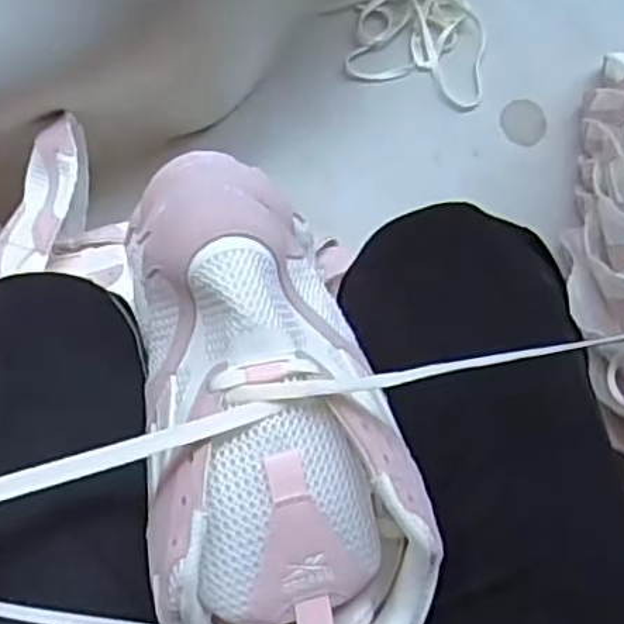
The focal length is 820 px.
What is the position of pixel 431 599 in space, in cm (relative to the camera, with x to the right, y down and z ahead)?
(5.4, 12.9, 36.3)

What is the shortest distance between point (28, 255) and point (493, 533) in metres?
0.44

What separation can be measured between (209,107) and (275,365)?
1.685 feet

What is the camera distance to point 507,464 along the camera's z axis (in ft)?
1.26

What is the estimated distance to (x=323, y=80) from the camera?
2.798 ft

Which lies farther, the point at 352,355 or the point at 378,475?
the point at 352,355

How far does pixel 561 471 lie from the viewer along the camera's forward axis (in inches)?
15.33

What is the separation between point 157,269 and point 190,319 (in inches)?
1.10

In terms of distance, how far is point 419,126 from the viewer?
0.85m

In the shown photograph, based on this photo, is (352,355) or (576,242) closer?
(352,355)

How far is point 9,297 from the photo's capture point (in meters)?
0.39

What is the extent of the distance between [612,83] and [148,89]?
0.44m

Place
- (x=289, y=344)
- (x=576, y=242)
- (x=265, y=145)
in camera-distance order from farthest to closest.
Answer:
(x=265, y=145)
(x=576, y=242)
(x=289, y=344)

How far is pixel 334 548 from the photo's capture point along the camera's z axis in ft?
1.13

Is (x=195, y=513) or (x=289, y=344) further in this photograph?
(x=289, y=344)

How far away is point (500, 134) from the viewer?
2.762ft

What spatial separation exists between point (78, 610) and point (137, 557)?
33 millimetres

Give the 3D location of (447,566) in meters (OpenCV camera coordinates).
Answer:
(0.061, 0.116, 0.367)

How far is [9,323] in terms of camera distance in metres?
0.39

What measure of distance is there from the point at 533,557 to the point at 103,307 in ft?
0.79

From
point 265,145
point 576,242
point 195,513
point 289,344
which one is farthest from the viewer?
point 265,145

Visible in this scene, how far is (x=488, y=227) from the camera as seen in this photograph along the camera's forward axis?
44.0 centimetres

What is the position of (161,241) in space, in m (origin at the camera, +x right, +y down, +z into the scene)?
(-0.068, -0.032, 0.372)
